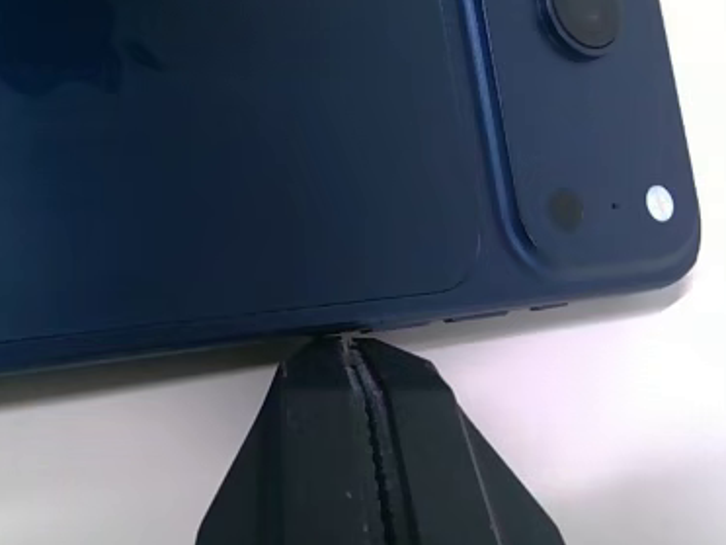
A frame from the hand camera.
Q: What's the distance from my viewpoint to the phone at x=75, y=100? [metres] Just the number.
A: 0.086
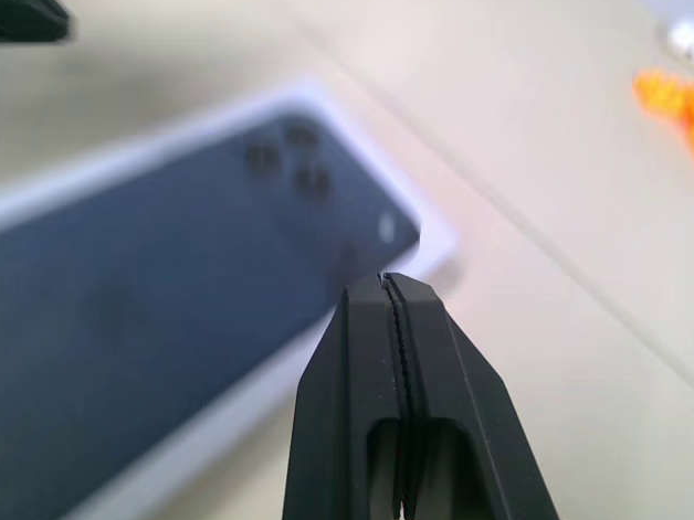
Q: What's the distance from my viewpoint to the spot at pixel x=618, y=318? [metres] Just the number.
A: 0.207
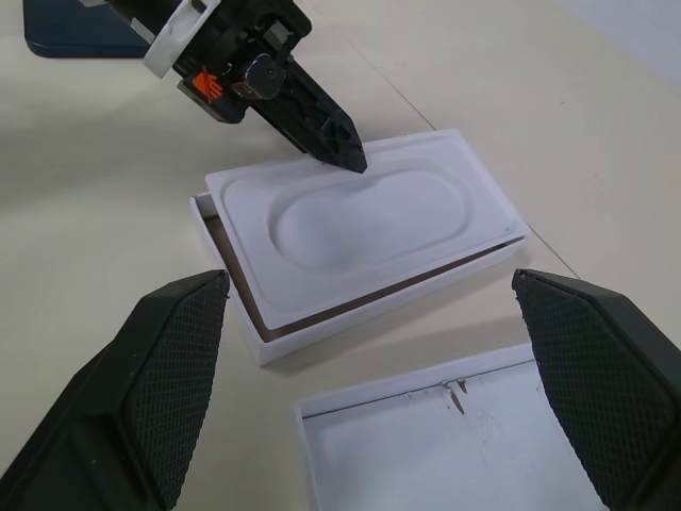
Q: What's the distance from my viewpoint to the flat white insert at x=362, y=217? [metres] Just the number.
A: 0.247
